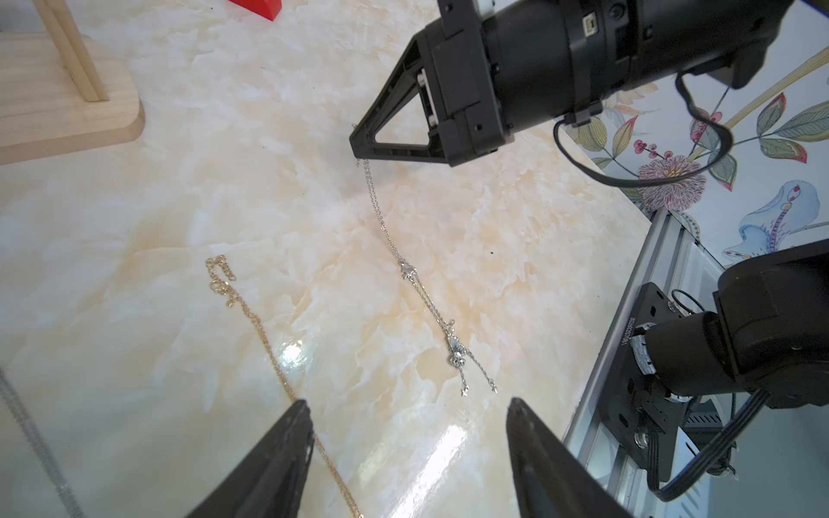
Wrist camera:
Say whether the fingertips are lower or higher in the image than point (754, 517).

higher

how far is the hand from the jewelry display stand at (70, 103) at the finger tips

approximately 0.263 meters

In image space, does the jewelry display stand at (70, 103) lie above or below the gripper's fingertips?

above

